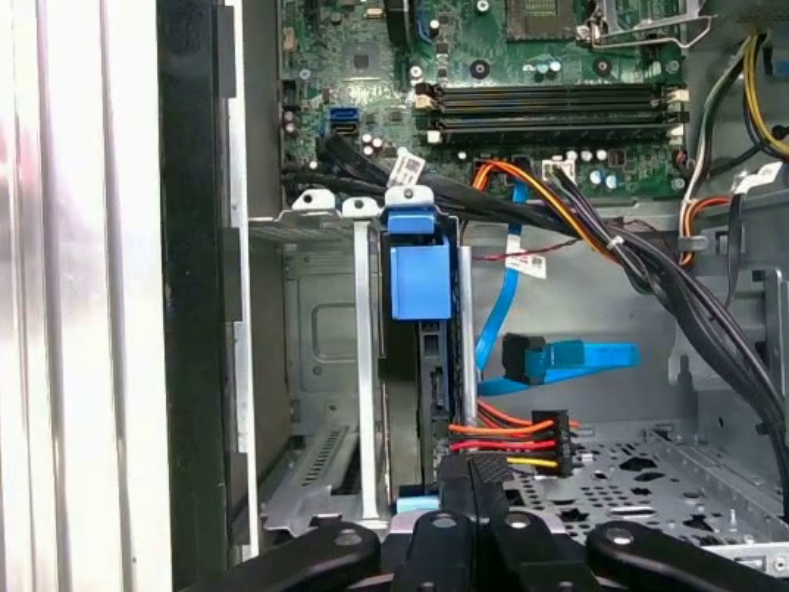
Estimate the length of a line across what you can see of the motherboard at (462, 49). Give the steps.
Real size ≈ 24.6 cm
Edges: (281, 49), (683, 49)
Size in the image = 683 - 281 = 402 px
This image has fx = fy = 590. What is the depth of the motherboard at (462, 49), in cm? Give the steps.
Depth = focal length × real size / size in the image = 590 × 24.6 / 402 = 36.1 cm
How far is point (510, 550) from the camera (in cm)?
10.3
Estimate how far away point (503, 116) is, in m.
0.352
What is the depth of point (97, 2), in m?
0.370
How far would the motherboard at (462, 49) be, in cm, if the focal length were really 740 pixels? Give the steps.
Depth = focal length × real size / size in the image = 740 × 24.6 / 402 = 45.3 cm
